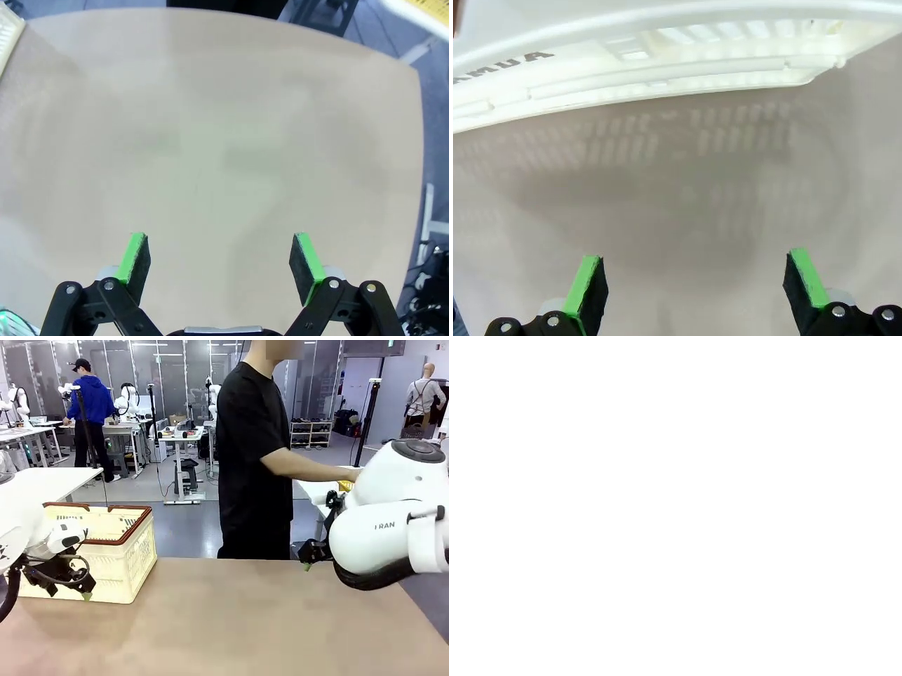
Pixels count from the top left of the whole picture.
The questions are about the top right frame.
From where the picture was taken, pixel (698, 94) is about 23.7 cm away.
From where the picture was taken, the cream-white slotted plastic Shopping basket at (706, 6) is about 6.7 cm away.
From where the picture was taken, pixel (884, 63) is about 22.2 cm away.
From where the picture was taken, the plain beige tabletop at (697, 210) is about 24.4 cm away.
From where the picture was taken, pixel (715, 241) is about 24.5 cm away.
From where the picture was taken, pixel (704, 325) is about 25.3 cm away.
